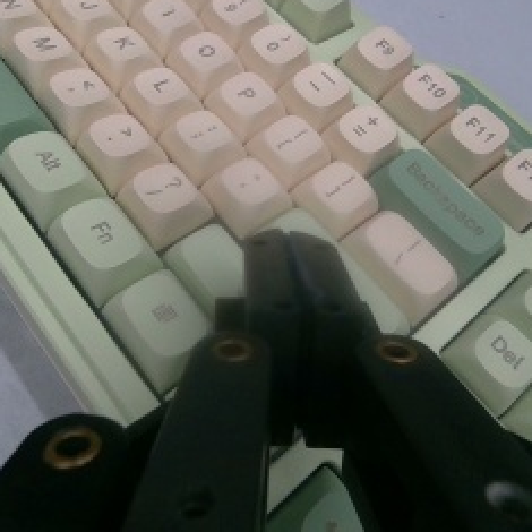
Question: The keys at column 218, row 100 is how far from the camera, in inches? Roughly is fine. Number only.
Answer: 5

